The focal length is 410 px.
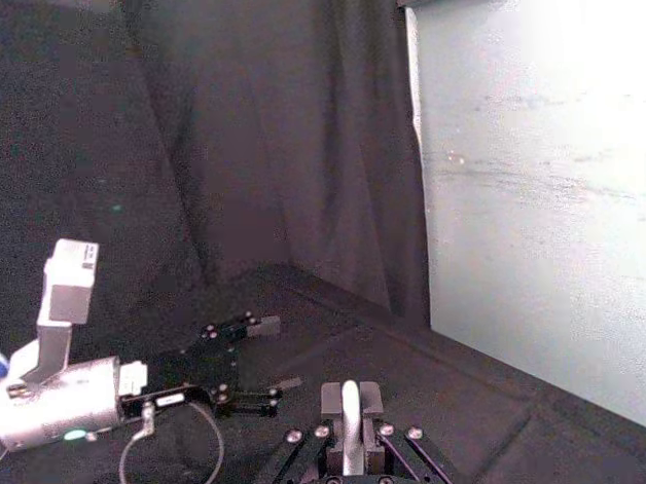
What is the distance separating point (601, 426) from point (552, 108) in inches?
18.84

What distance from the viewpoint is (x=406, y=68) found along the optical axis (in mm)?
806

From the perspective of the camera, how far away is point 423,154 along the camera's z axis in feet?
2.865

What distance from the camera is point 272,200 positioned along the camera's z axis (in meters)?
0.854

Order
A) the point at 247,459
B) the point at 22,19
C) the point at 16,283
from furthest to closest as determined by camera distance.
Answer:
the point at 16,283, the point at 22,19, the point at 247,459

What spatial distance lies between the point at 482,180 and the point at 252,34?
50.8 cm

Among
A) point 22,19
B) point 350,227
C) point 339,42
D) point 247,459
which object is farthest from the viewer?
point 350,227

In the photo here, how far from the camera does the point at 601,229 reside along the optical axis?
2.099 feet

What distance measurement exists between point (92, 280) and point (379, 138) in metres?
0.690

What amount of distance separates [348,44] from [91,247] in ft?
2.217

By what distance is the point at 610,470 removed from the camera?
0.349m

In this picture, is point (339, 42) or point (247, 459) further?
point (339, 42)

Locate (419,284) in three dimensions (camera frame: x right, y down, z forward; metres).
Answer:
(0.222, 0.098, 0.936)

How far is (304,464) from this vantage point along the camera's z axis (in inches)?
4.46

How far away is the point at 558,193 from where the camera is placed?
2.218ft

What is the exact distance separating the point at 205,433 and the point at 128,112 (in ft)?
1.695

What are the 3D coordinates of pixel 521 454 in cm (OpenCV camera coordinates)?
(18.6, 20.0, 37.7)

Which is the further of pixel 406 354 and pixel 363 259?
pixel 363 259

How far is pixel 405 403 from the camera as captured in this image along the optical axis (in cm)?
45.5

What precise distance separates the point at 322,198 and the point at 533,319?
0.486 metres

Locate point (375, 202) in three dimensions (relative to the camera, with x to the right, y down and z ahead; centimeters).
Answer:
(11.7, -8.6, 89.9)

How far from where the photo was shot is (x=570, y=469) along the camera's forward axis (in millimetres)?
357

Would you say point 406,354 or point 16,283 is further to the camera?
point 16,283
